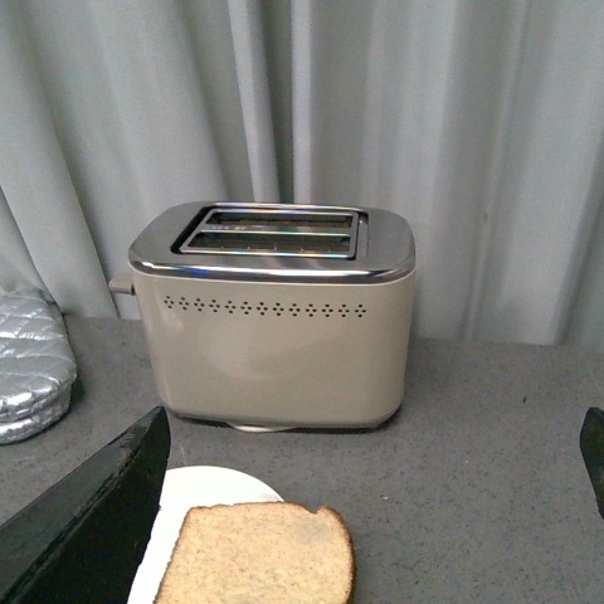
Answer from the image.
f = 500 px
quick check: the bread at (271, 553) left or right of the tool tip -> Left, that's it.
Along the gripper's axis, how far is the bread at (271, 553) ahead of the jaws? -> 0.140m along the approach axis.
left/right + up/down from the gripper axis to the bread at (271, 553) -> Move 0.045m to the left and 0.253m down.
